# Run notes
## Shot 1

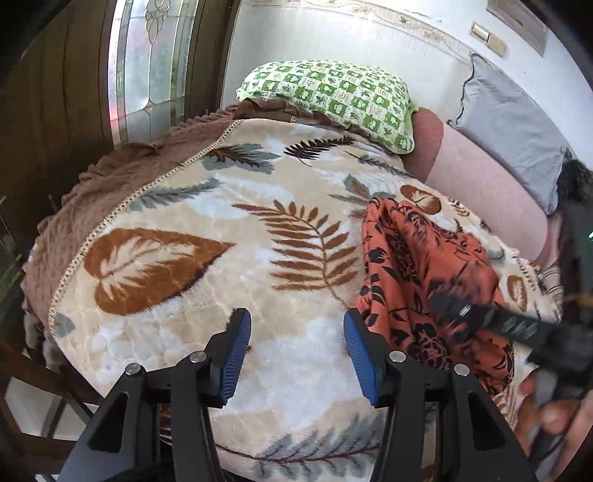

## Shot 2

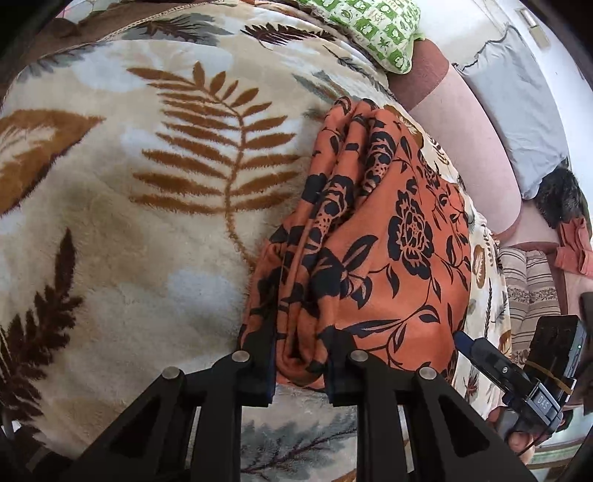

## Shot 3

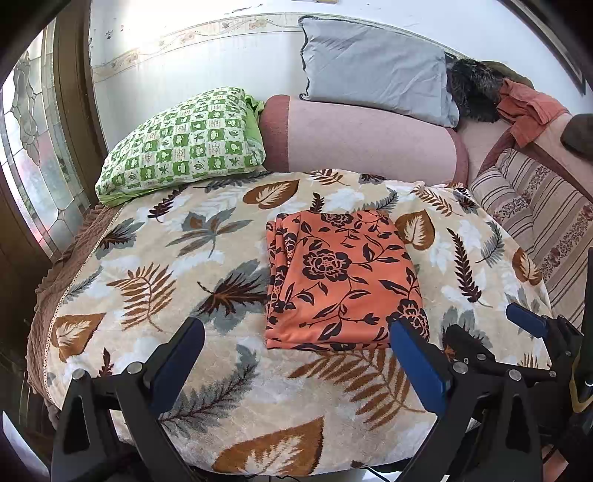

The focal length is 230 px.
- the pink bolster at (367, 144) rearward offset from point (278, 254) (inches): 11.0
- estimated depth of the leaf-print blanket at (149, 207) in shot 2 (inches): 4.1
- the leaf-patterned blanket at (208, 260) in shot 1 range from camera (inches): 8.6
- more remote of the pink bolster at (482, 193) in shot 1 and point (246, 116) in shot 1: pink bolster at (482, 193) in shot 1
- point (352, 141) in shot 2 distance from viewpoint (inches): 5.7
